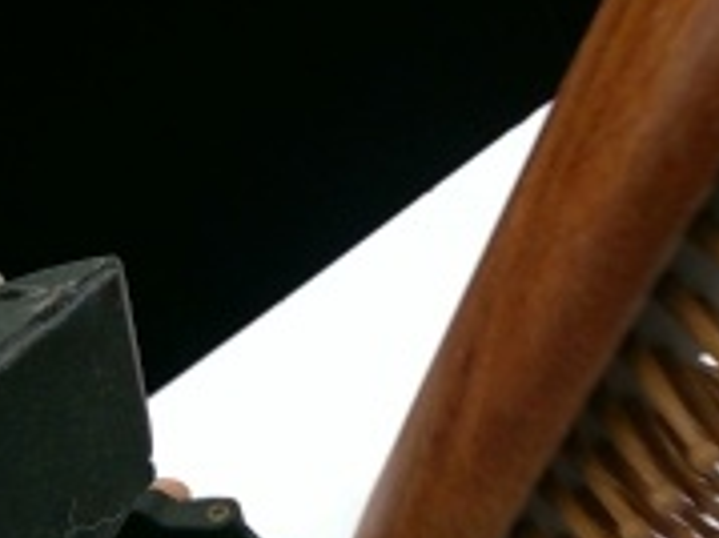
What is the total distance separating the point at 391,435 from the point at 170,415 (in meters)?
0.166

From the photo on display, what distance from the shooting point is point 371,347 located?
1.472 ft

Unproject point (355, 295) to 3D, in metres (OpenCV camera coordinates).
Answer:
(-0.001, 0.015, 0.508)

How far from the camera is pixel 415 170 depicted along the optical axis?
134.9cm

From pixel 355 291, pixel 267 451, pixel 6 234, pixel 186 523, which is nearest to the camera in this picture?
pixel 186 523

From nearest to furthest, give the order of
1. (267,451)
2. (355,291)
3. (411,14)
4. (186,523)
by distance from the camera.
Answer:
(186,523) < (267,451) < (355,291) < (411,14)

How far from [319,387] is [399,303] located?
65 mm

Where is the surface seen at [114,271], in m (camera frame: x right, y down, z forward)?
(-0.022, 0.000, 0.087)

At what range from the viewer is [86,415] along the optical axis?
0.266 ft

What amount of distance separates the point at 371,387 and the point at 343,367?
0.104 feet

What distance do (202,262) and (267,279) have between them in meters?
0.095

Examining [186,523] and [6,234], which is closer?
[186,523]

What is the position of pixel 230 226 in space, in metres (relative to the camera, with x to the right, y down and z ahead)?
(-0.170, -0.057, 1.254)

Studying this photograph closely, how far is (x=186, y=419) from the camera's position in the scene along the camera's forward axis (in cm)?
47.8

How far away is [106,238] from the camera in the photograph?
3.906 ft

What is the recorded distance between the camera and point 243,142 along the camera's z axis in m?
1.231

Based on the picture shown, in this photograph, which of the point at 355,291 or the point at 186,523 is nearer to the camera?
the point at 186,523

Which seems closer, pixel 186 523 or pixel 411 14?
pixel 186 523

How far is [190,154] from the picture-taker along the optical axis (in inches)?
47.53

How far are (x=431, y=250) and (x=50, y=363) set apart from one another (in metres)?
0.440

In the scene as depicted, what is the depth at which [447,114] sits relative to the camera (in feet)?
4.410

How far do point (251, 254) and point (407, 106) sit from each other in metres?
0.316

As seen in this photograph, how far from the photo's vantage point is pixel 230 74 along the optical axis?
1200 millimetres
